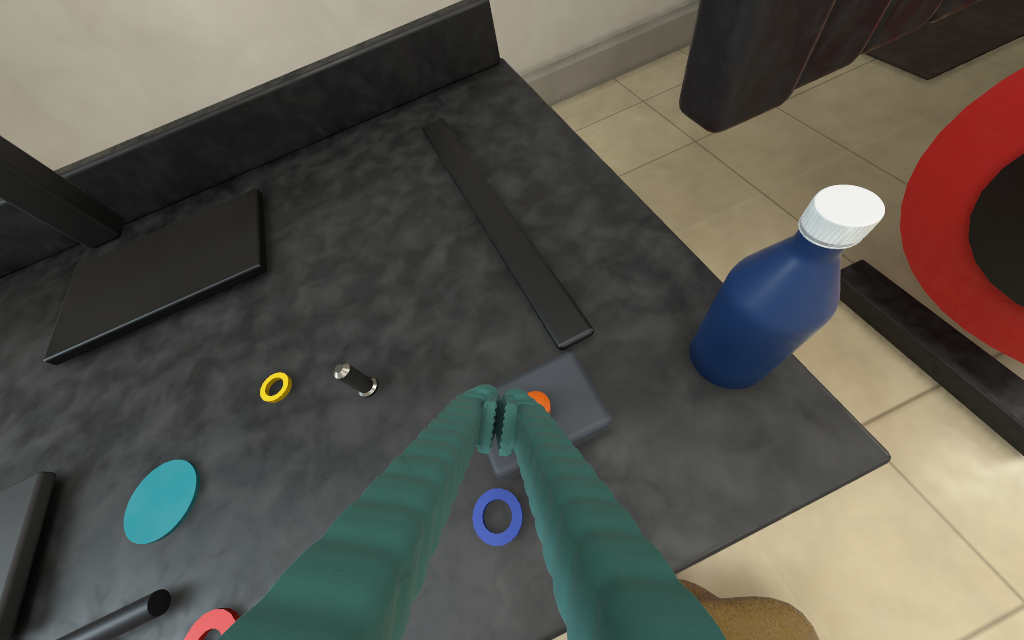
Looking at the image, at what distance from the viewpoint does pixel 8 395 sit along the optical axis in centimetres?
57.0

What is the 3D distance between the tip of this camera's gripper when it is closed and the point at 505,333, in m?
0.180

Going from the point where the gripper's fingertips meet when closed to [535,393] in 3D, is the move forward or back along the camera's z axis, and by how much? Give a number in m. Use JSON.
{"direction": "forward", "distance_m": 0.071}

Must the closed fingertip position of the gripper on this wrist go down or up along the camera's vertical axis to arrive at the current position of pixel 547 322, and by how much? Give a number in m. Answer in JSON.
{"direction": "up", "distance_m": 0.076}

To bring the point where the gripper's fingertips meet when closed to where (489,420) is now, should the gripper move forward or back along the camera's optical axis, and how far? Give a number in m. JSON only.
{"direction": "back", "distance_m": 0.034}

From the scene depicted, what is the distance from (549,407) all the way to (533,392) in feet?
0.072

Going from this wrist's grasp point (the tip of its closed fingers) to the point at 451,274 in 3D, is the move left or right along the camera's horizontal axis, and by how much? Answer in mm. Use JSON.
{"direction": "left", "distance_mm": 77}

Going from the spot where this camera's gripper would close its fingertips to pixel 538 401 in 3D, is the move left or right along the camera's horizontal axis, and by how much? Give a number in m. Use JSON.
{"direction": "right", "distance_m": 0.038}

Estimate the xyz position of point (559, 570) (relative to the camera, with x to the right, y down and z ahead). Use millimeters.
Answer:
(15, 79, 115)

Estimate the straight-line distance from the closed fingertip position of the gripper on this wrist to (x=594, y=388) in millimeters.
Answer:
126

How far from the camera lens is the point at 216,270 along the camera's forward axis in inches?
23.19

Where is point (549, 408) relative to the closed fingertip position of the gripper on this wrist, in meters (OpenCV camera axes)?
(0.048, 0.008, 0.063)

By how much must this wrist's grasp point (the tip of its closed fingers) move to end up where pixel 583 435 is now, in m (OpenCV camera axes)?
(0.081, 0.034, 0.060)

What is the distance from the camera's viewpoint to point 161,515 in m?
0.420

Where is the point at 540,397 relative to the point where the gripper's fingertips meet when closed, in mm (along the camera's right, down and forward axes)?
(40, -2, 68)

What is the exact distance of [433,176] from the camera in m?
0.647

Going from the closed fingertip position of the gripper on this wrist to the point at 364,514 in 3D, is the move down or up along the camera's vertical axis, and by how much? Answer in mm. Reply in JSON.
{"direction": "up", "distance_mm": 27}

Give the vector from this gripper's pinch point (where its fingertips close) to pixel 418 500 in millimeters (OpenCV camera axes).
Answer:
(-17, -24, -183)
